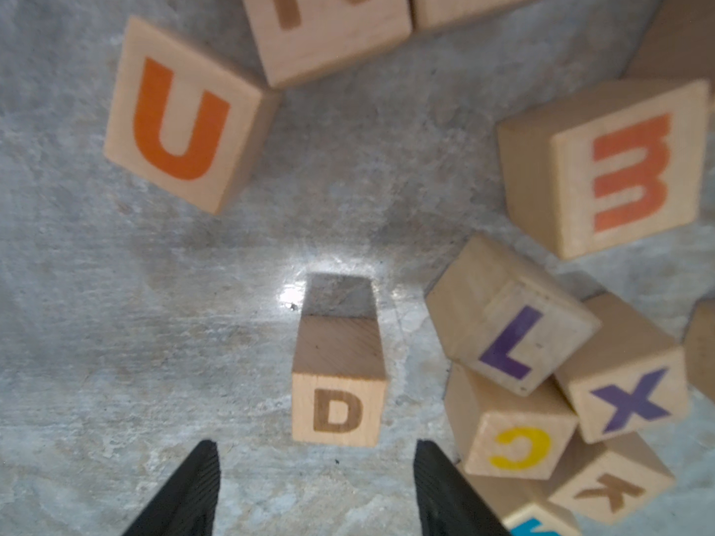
I'm trying to tell which is farther from the camera, the spot at (x=164, y=79) or the spot at (x=70, y=291).
spot at (x=70, y=291)
Please compare the spot at (x=371, y=378) and the spot at (x=662, y=137) and say which is nearer to the camera.
spot at (x=662, y=137)
Check whether the distance from the camera to the spot at (x=421, y=136) is below 0.054 metres. Return a boolean.
false
Find the depth of the spot at (x=77, y=51). I need it in m. Digits only.
0.088
What is the depth value of the spot at (x=639, y=222) in m? Digits only.
0.084
Find the real distance, not the image one, between the spot at (x=639, y=222) and the spot at (x=164, y=79). I need it in m. Digits only.
0.110
